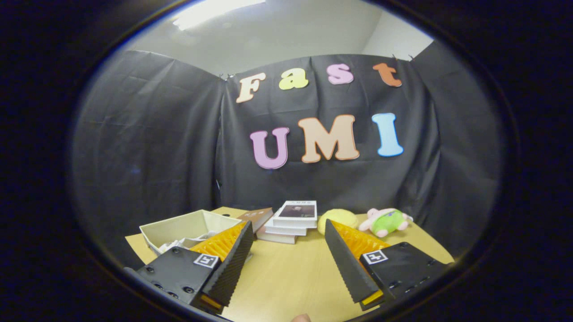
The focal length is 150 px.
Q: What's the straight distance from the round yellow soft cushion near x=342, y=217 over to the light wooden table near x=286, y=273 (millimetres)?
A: 333 mm
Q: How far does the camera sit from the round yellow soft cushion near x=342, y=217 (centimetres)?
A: 53.5 cm
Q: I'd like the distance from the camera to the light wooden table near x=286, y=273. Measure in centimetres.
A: 32.3 cm
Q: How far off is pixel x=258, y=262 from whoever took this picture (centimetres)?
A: 37.7 cm
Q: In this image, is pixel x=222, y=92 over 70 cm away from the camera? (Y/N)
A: Y
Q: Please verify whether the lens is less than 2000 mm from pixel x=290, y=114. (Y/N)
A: Y
